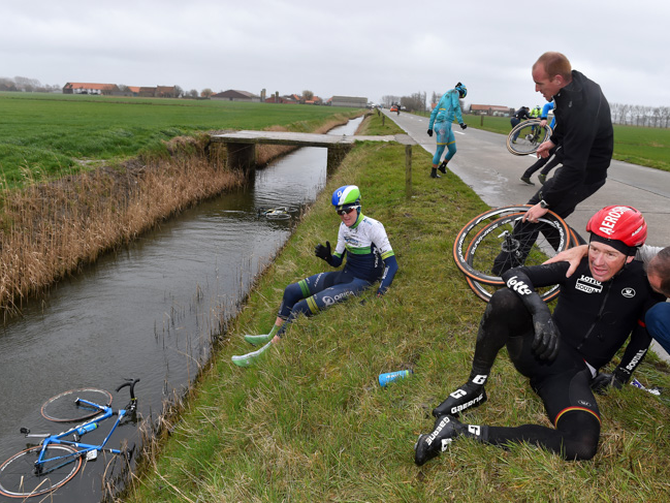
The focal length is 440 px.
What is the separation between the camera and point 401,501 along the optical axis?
9.14 feet

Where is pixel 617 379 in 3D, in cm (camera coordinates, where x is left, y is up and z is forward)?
(-219, -99, 336)

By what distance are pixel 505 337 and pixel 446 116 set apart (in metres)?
8.18

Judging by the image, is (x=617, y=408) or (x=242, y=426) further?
(x=242, y=426)

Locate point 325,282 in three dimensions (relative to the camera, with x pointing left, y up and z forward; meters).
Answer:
(0.13, -0.42, 5.92)

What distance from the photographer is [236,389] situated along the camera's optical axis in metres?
5.26

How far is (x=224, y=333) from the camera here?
8.14 meters

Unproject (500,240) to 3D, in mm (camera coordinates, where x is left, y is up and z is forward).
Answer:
(-2525, 174, 6645)

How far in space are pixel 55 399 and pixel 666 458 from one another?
7311 millimetres

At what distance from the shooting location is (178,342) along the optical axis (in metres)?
8.05

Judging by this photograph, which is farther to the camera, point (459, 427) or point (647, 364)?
point (647, 364)

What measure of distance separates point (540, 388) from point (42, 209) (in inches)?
472

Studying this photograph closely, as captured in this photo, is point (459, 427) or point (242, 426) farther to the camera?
point (242, 426)

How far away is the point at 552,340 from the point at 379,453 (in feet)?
4.83

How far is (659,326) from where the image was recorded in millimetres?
2967

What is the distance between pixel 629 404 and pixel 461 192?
7.26 meters

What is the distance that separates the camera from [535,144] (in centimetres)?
1043

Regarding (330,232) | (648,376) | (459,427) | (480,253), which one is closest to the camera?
(459,427)

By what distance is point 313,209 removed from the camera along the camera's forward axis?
562 inches

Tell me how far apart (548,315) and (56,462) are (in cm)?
580

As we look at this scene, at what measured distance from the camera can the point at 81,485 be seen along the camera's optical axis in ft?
16.9

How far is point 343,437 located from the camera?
3.53 meters

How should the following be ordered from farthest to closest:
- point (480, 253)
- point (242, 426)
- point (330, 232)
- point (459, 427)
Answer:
point (330, 232), point (480, 253), point (242, 426), point (459, 427)
